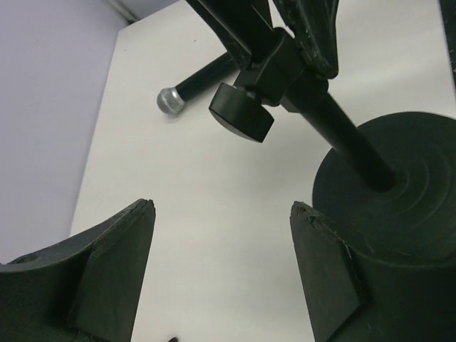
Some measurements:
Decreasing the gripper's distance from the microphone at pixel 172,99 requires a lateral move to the left.
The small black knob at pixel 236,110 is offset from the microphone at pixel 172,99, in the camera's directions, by 10.6 cm to the right, 11.1 cm down and 40.8 cm back.
